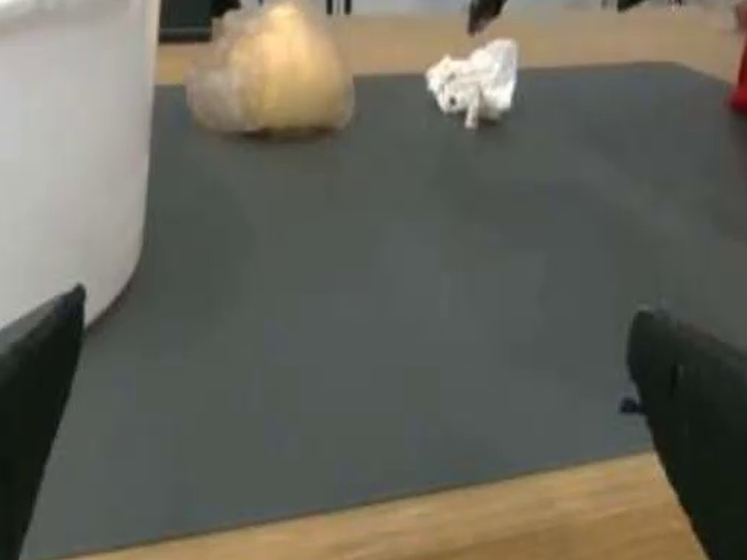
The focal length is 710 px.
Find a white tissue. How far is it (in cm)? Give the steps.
Position in the image: (472, 86)
Opposite edges: (437, 100), (517, 72)
Size in the image = √((517 - 437)² + (100 - 72)²) = 85 px
Physical size ≈ 5.3 cm
Distance from the camera = focal length × physical size / size in the image = 710 × 5.3 / 85 = 44.3 cm
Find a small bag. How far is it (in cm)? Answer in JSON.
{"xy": [272, 72], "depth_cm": 41.5}
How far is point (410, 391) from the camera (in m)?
0.231
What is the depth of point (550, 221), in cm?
33.9
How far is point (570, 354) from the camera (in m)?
0.248
